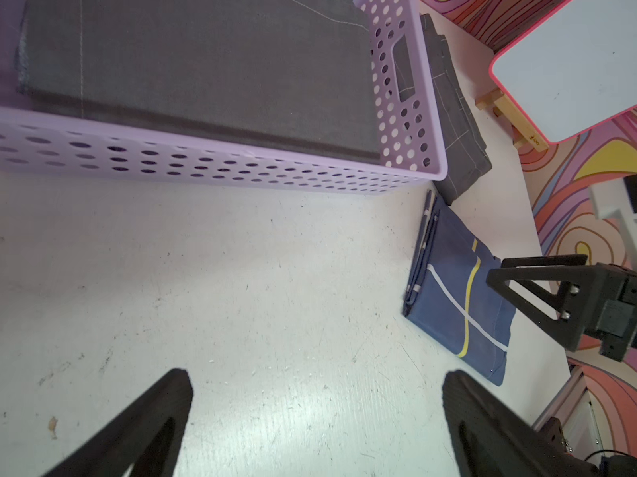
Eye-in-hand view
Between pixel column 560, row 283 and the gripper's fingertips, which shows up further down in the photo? the gripper's fingertips
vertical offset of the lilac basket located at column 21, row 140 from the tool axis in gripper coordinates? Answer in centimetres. 6.9 centimetres up
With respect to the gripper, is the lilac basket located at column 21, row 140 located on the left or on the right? left
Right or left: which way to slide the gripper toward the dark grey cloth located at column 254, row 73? left
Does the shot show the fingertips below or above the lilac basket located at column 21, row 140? below
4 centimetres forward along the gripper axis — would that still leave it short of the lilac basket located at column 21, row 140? yep
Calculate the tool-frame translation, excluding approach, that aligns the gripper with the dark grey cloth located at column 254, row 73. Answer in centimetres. 4.6 centimetres left, 9.9 centimetres up
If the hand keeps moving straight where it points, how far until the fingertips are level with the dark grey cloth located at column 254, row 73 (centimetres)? approximately 17.6 centimetres
